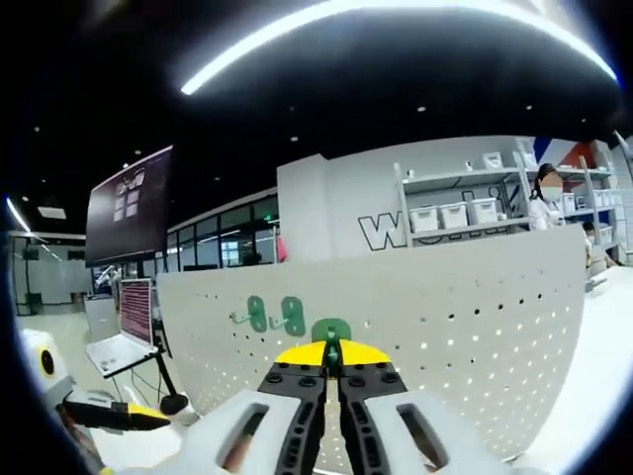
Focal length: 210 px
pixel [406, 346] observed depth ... 6.6 inches
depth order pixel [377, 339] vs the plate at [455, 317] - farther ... pixel [377, 339]
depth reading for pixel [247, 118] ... 77.4 inches
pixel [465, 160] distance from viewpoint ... 86.9 inches
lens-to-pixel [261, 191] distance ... 143.3 inches
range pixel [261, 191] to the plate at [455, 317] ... 152.6 inches
